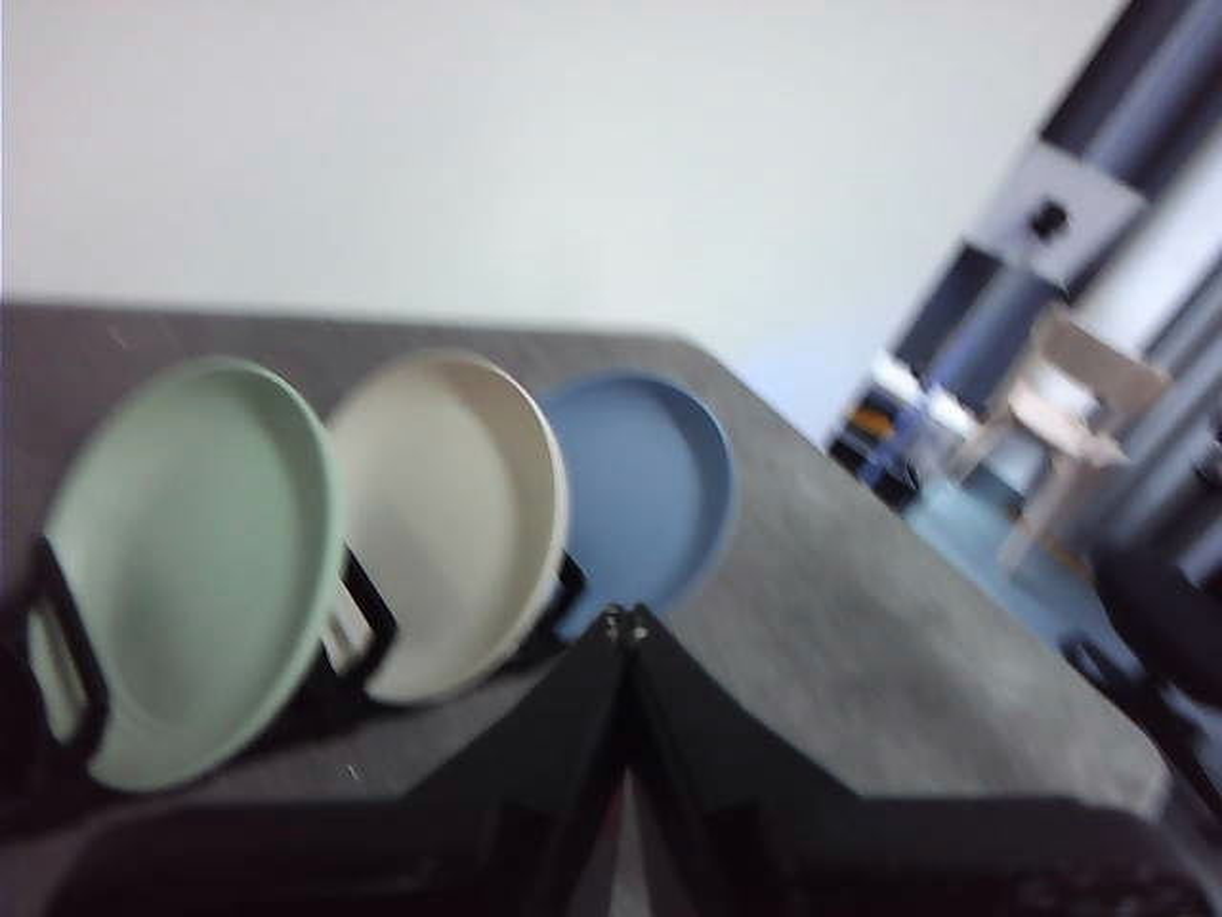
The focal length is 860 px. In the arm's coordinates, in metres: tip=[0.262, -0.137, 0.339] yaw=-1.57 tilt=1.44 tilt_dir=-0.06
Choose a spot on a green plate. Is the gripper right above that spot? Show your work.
Green plate: pixel (191, 575)
Spot straight below the gripper: below the image
Gap right in the image: about -0.128 m
Gap up in the image: about 0.239 m
Image right, in the arm's axes = (cos(yaw), sin(yaw)) = (cos(-1.57), sin(-1.57)) = (0.001, -1.000)
Image up, in the arm's axes = (-sin(yaw), cos(yaw)) = (1.000, 0.001)
Move = gap right * image right + gap up * image up = -0.128 * (0.001, -1.000) + 0.239 * (1.000, 0.001) = (0.239, 0.128) m
Target = tip + move = (0.262, -0.137) + (0.239, 0.128) = (0.501, -0.009) m
Distance to move = sqrt(0.239^2 + 0.128^2) = 0.271 m
Lined up (within 0.02 m)? 0.271 >= 0.02, so no
